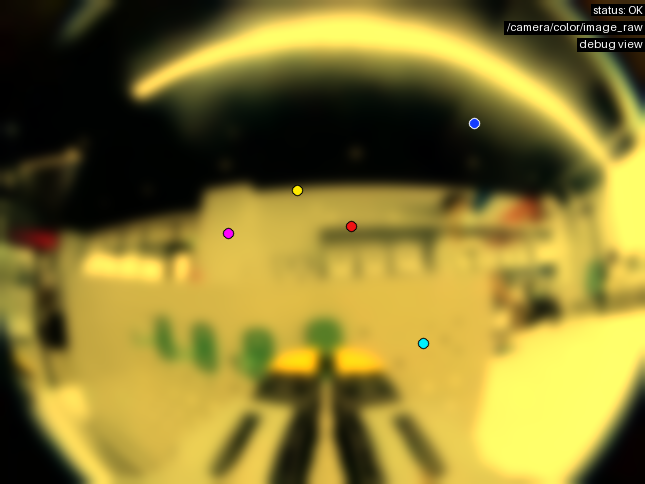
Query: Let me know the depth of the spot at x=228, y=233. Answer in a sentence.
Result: The camera is 2.58 meters from the spot at x=228, y=233.
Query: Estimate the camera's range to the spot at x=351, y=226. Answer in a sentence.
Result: Its depth is about 2.15 meters.
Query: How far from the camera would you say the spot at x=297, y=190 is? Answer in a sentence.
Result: The camera is 2.83 meters from the spot at x=297, y=190.
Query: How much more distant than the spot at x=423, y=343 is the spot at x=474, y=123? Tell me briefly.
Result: by 1.54 meters
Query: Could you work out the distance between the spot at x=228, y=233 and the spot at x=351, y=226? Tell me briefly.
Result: Roughly 1.60 meters.
